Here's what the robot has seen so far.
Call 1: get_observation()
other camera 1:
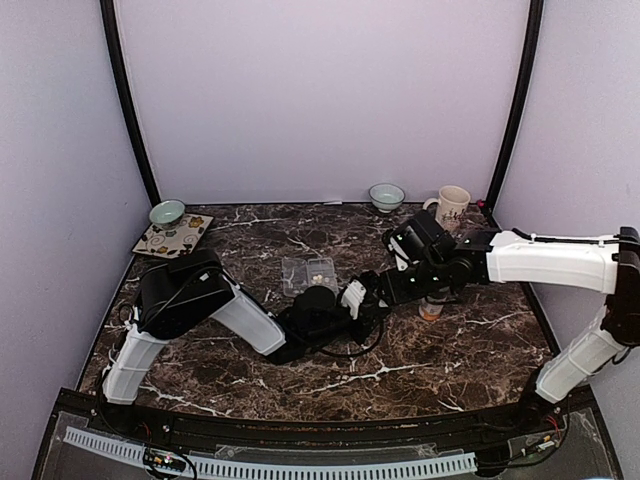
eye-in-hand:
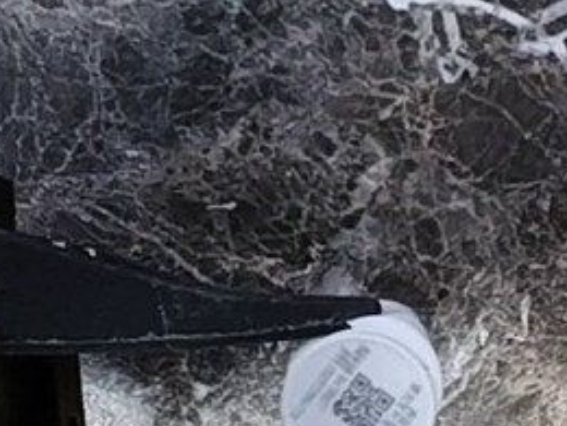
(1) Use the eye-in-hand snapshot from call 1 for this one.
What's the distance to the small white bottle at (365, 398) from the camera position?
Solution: 120 mm
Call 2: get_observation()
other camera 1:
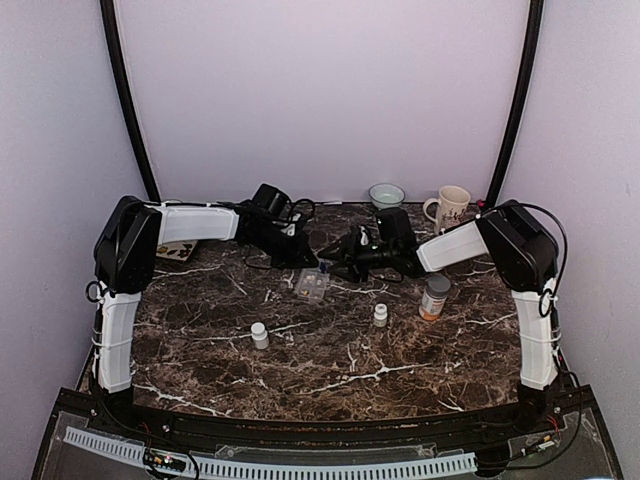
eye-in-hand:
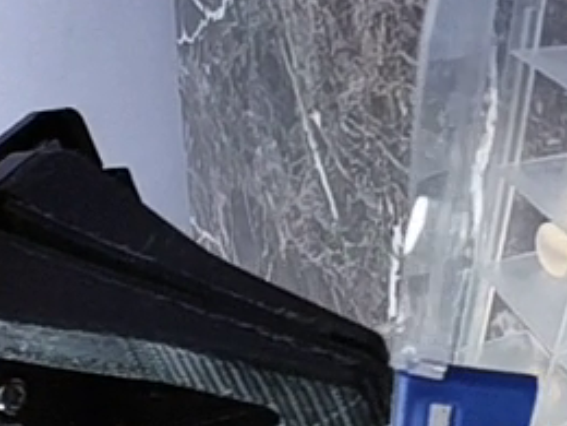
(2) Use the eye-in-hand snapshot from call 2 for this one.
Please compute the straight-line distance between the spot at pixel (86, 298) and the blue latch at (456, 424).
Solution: 59 mm
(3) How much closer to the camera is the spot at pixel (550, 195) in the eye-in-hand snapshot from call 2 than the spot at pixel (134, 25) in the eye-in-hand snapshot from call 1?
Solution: 61 mm
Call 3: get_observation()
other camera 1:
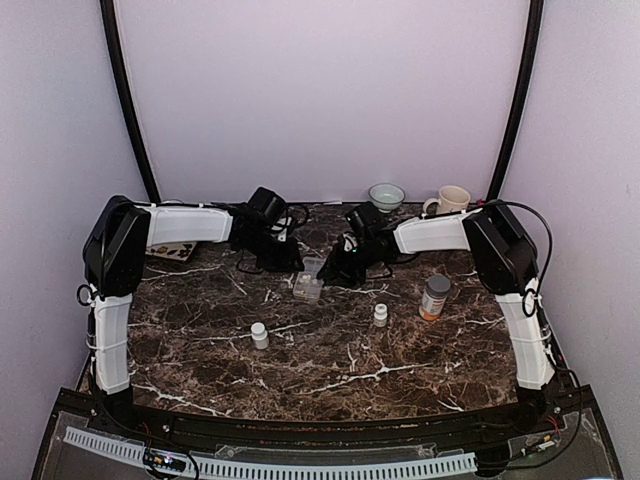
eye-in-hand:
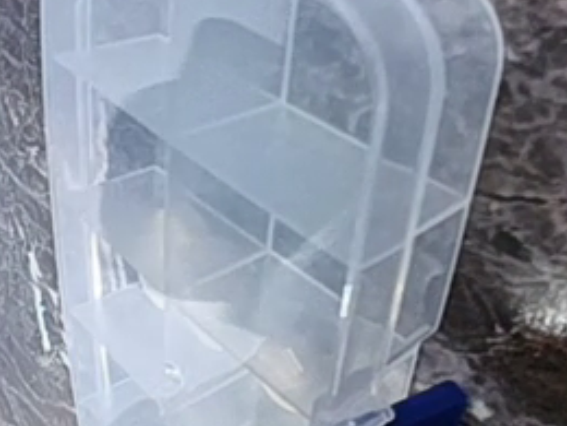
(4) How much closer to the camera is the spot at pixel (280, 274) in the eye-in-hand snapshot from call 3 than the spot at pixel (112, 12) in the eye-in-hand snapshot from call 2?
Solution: 525 mm
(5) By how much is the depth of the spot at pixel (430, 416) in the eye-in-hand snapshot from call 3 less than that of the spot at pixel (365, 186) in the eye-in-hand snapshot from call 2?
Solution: 177 mm
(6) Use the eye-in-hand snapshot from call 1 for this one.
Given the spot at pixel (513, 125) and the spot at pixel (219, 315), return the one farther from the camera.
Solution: the spot at pixel (513, 125)
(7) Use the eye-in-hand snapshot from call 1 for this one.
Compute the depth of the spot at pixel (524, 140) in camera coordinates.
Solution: 199 mm
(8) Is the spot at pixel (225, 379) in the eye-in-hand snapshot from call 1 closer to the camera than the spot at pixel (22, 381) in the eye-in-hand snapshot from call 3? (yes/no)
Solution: yes
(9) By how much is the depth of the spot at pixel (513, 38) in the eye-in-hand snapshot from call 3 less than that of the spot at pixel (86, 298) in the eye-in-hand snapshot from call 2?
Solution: 42 mm
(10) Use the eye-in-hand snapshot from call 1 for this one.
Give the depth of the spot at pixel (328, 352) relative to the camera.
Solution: 122 mm
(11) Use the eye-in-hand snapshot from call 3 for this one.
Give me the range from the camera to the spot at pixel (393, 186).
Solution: 85 mm
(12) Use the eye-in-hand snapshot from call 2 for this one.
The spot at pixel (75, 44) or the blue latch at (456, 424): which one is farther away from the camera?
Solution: the spot at pixel (75, 44)
